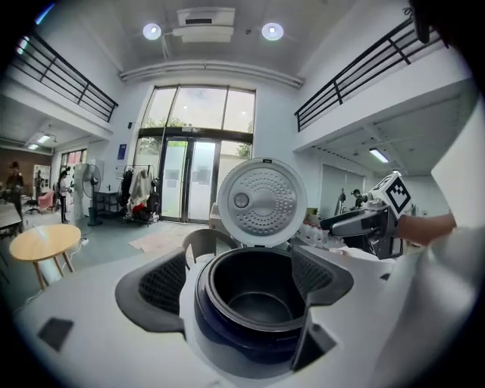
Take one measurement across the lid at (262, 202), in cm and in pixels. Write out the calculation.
True size ≈ 29.9 cm
Edge pixels: (217, 202), (306, 202)
Apparent size = 306 − 217 = 89 px
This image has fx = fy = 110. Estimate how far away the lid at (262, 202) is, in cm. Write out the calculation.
Depth = focal length × true size / apparent size = 110 × 29.9 / 89 = 37.0 cm
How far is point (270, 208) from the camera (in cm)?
37.9
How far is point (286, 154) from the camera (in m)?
3.48
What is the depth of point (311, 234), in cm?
256.3
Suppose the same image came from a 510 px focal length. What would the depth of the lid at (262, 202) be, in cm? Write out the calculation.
Depth = focal length × true size / apparent size = 510 × 29.9 / 89 = 171.3 cm
